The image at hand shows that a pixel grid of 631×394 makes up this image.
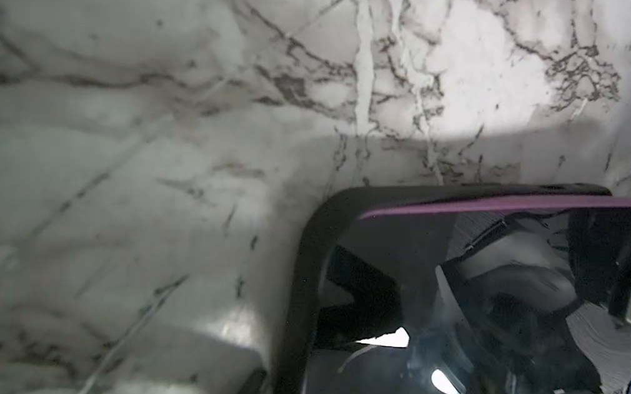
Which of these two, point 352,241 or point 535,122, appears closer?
point 352,241

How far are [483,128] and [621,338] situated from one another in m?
0.109

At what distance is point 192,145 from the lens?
3.05 inches

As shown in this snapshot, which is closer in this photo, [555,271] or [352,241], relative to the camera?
[352,241]

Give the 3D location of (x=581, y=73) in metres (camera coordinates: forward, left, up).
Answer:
(0.147, -0.103, 0.044)

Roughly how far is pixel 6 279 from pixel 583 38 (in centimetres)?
17.5

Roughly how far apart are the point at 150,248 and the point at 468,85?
8.8cm

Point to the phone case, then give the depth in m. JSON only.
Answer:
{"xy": [302, 286], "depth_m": 0.096}

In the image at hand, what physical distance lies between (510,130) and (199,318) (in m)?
0.106

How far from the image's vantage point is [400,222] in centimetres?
9.6

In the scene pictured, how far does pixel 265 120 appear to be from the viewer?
0.083 metres

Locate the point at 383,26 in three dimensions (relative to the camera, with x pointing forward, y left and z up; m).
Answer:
(0.092, -0.016, 0.037)

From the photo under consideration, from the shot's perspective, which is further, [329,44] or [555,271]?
[555,271]

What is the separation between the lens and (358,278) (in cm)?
9.6

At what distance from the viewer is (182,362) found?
0.296ft

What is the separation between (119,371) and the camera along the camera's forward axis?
84 millimetres

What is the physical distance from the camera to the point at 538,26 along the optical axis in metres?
0.123

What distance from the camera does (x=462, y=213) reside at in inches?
4.10
